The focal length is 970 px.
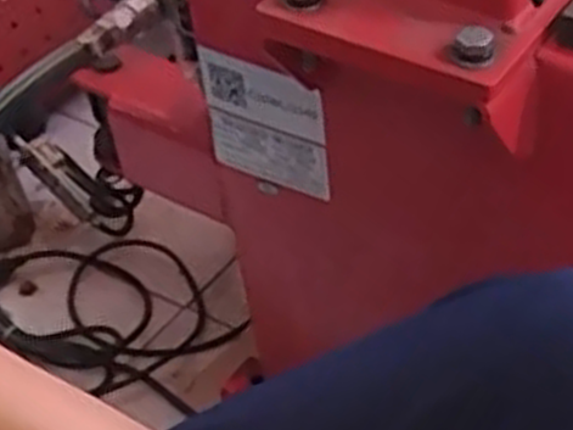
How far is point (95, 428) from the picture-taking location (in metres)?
0.372

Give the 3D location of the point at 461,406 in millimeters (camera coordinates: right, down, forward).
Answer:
(79, 86, 425)

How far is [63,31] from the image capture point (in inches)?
52.62

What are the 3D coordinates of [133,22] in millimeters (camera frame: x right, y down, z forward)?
(-98, -127, 674)

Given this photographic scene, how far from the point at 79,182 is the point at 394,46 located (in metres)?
0.794

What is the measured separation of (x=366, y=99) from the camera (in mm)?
594

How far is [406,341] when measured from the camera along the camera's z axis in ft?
1.433

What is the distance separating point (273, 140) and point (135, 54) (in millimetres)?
201

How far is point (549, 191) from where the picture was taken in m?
0.539

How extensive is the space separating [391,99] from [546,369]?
0.711 ft

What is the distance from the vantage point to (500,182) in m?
0.551

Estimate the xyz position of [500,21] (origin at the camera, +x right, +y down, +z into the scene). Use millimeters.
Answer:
(115, -104, 510)

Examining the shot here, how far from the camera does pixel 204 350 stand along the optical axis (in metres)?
1.084

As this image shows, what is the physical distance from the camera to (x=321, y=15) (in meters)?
0.547

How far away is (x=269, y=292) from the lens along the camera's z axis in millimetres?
851

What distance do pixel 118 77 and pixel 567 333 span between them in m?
0.522
